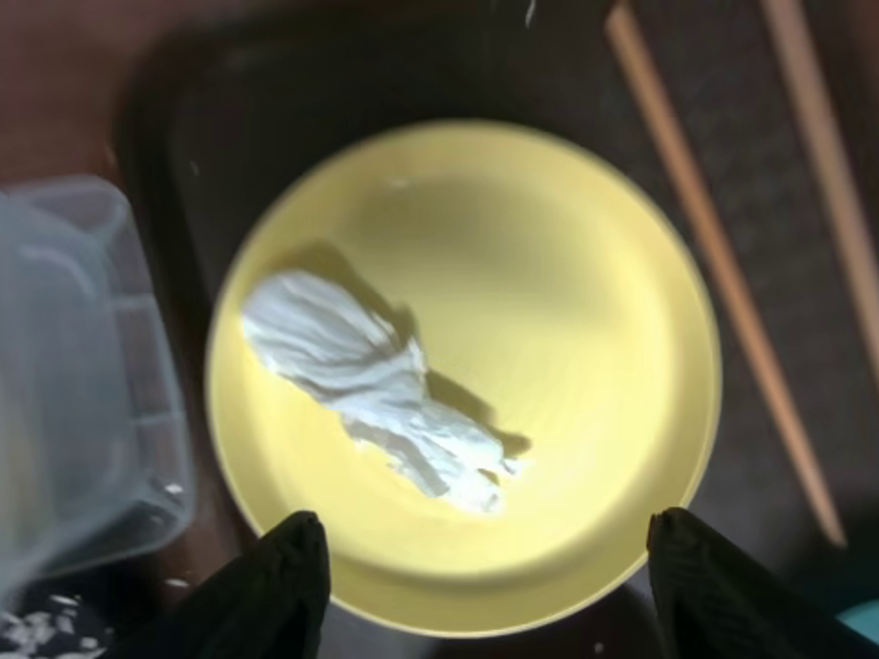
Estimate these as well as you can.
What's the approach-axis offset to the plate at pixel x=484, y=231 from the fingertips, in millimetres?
156 mm
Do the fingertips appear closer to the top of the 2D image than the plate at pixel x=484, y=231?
No
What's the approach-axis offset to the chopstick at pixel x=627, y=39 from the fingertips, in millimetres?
205 mm
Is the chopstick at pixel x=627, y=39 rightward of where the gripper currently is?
Yes
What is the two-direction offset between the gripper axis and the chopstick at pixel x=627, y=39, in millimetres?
Right 61 mm / up 73 mm
